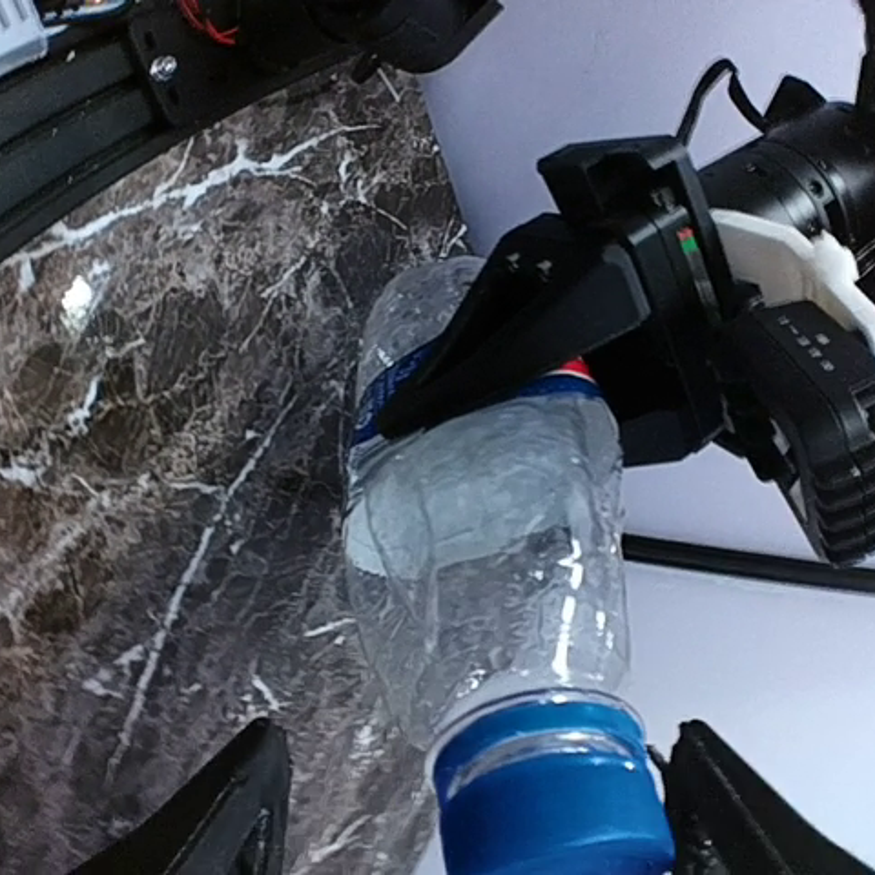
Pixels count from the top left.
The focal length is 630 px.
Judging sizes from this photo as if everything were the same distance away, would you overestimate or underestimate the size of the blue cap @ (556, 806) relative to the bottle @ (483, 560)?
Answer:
overestimate
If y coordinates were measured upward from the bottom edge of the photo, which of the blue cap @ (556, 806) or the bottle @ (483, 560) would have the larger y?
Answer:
the bottle
